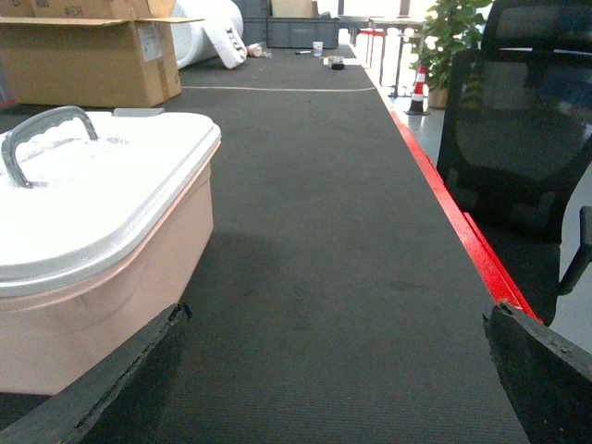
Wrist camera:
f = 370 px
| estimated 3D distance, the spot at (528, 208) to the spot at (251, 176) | 944mm |
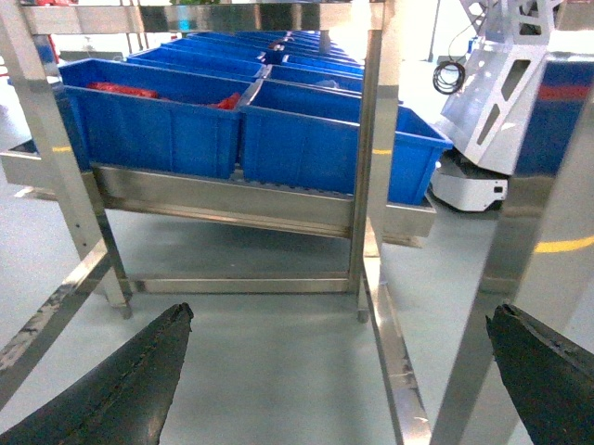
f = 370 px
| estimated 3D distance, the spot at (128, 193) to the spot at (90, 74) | 418mm |
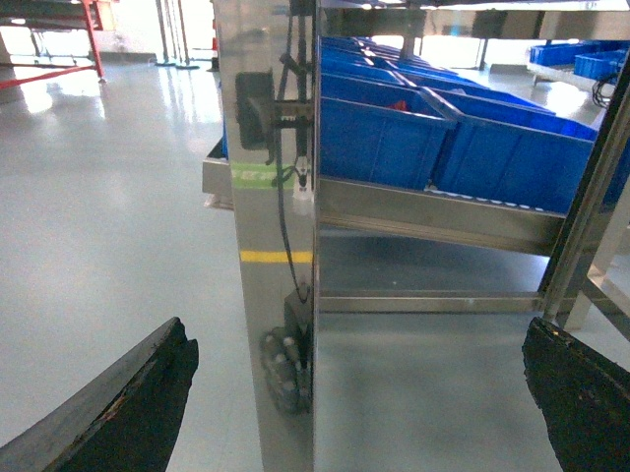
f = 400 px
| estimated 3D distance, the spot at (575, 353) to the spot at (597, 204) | 833mm |
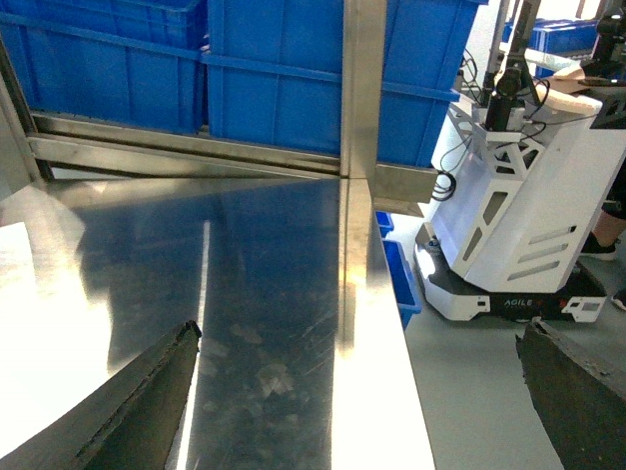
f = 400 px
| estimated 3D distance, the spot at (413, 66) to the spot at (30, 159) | 722mm |
